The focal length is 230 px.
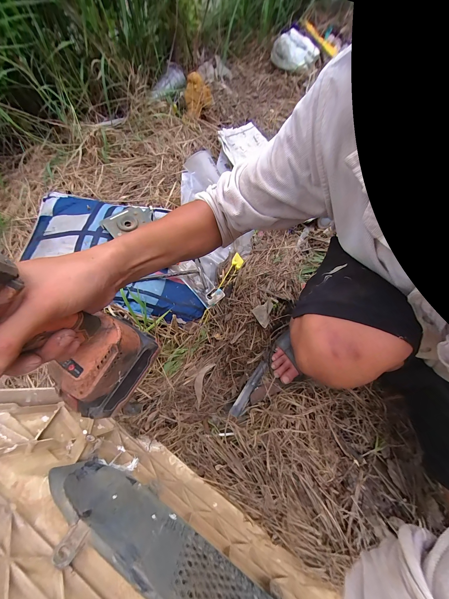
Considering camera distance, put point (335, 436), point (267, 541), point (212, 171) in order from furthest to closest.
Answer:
point (212, 171)
point (335, 436)
point (267, 541)

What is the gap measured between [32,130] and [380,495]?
149.7cm

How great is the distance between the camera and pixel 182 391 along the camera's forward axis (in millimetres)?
497

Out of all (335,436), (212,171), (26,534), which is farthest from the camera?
(212,171)

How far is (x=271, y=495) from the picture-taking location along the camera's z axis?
0.45 meters

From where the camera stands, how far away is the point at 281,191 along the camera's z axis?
286mm

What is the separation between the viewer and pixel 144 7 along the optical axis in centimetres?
70.0

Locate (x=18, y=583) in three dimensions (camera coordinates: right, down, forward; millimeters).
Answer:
(-213, 292, 233)

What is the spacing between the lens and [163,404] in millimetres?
485

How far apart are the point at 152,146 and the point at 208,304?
56.1cm

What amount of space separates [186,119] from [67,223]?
561 mm

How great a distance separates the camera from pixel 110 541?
28.4 cm

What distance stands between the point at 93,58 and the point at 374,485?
4.583 feet

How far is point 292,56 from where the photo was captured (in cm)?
91.9

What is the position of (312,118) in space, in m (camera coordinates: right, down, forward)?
(0.091, -0.186, 0.233)

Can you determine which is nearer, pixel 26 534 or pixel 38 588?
pixel 38 588

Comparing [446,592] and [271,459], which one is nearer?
[446,592]

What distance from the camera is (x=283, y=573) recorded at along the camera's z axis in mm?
416

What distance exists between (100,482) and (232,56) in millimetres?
1589

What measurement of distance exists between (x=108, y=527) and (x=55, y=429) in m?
0.21

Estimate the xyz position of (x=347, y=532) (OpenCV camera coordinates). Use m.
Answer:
(0.245, 0.465, 0.451)

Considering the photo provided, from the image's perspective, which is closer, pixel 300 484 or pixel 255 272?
pixel 300 484

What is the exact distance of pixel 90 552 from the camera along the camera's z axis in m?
0.28
